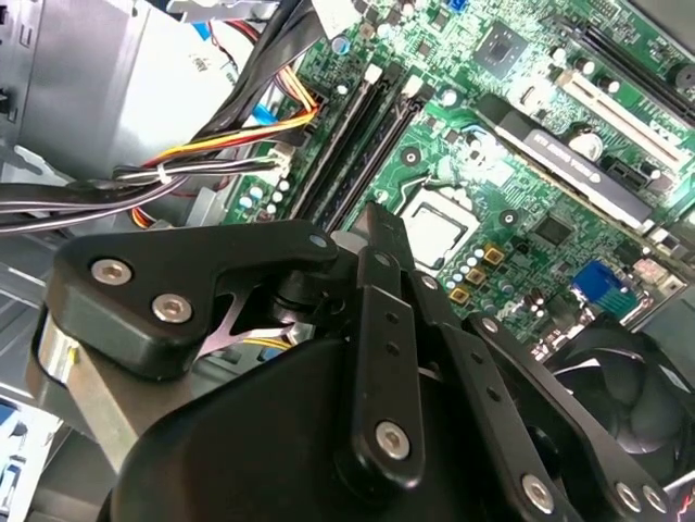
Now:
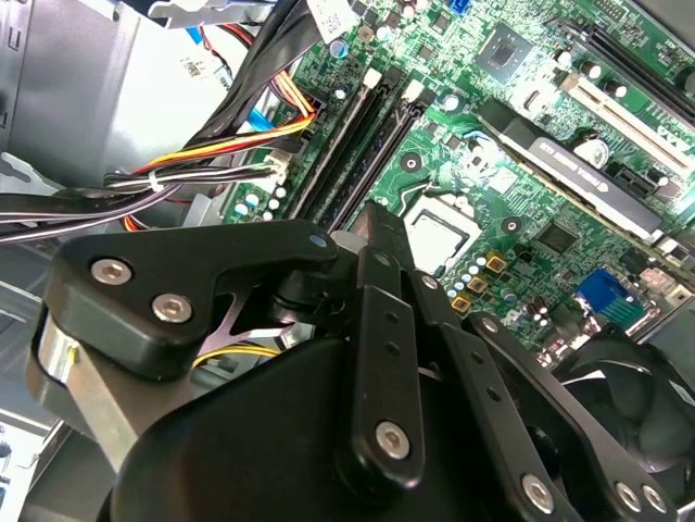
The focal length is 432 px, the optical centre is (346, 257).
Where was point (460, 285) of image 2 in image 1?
[459, 277]
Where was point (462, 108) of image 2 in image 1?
[460, 103]
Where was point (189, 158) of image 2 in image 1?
[196, 150]
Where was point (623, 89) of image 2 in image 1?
[616, 85]
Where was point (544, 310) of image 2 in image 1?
[541, 301]
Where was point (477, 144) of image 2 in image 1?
[475, 138]
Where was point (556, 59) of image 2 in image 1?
[551, 55]
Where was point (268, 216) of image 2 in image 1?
[272, 209]
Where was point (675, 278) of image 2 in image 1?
[667, 268]
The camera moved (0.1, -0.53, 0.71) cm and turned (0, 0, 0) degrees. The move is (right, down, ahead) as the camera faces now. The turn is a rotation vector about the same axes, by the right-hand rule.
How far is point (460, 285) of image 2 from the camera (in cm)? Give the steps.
Match in image 1: (459, 277)
Lens distortion: small
With the camera's turn undone = (459, 277) rotated by (0, 0, 0) degrees = (459, 277)
Parallax in y = 277 - 285 = -8 px, too small to triangulate
Depth by eye ~ 28.2 cm
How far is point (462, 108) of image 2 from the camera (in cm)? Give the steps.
Match in image 1: (460, 103)
Lens distortion: small
With the camera's turn undone = (460, 103) rotated by (0, 0, 0) degrees = (460, 103)
Parallax in y = 103 - 108 = -5 px, too small to triangulate
Depth by eye ~ 23.2 cm
